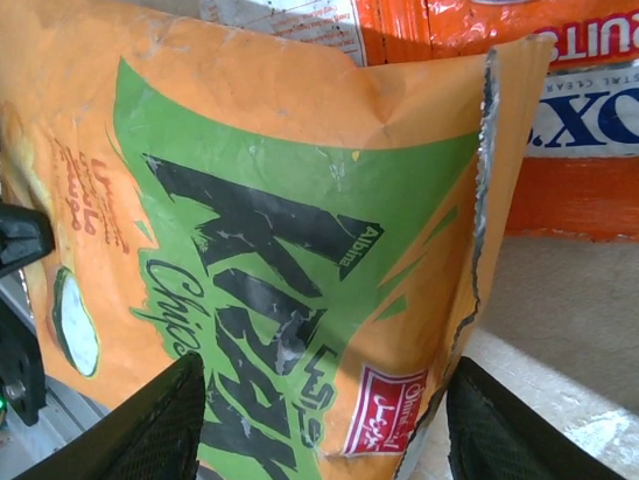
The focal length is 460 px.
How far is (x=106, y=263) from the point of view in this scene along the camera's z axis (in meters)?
0.131

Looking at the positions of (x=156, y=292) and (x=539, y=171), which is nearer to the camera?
(x=539, y=171)

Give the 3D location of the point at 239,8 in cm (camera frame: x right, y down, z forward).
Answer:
(-1.9, -5.5, 10.7)

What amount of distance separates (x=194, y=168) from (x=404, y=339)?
2.07 inches

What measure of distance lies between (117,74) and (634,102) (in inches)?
3.95

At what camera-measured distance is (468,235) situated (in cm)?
7.6

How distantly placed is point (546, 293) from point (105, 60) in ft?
0.368

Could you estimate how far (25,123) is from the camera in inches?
5.23

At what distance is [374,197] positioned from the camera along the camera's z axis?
74 millimetres

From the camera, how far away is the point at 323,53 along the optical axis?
79 mm

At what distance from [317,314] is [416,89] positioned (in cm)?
4.8

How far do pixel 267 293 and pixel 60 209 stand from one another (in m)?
0.079

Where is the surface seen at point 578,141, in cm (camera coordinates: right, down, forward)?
(4.3, -1.6, 7.5)

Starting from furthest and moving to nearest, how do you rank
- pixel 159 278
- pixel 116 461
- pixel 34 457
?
pixel 34 457 > pixel 159 278 > pixel 116 461

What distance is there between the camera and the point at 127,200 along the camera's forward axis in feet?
0.368

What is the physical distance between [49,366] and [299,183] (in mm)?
148

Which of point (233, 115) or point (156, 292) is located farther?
point (156, 292)

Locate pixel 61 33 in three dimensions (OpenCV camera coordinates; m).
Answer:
(-0.066, -0.053, 0.115)

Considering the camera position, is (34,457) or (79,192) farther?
(34,457)

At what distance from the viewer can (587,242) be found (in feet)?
0.302

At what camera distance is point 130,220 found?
116mm

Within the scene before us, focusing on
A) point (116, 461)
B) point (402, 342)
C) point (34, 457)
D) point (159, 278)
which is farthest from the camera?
point (34, 457)

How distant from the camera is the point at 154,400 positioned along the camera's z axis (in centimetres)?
7.9
